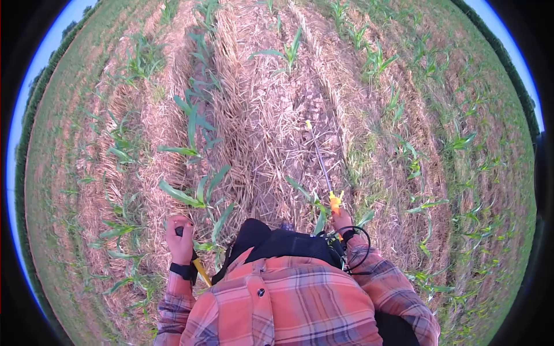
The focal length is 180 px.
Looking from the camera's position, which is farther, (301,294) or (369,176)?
(369,176)

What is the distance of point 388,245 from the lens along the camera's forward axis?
3.681 feet

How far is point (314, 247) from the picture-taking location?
0.348 meters

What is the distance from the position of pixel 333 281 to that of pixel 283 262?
11.3 centimetres

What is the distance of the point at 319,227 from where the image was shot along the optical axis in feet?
2.718

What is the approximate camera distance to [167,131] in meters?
1.298

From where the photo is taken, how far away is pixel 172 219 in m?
0.343

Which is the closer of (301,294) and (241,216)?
(301,294)

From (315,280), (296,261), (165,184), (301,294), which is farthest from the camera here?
(165,184)

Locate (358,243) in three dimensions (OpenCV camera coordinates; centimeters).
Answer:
(23.0, 19.1, 44.7)

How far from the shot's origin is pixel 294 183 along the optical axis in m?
1.010

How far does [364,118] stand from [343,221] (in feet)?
3.445

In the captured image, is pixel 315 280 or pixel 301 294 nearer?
pixel 301 294

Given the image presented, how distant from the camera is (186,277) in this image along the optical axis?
1.042ft

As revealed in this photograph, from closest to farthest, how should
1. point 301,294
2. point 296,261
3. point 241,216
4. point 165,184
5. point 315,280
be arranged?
point 301,294 → point 315,280 → point 296,261 → point 165,184 → point 241,216

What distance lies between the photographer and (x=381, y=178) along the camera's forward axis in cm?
120.7

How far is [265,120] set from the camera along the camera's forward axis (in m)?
1.291

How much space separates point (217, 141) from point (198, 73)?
0.806 meters

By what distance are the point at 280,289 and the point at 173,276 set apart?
0.263m

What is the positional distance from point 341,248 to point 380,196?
88.7 cm

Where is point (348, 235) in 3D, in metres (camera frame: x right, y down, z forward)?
(0.220, 0.183, 0.508)

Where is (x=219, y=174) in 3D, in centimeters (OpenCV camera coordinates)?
(-34.0, -1.4, 98.4)

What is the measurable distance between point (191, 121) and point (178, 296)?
88.4 cm
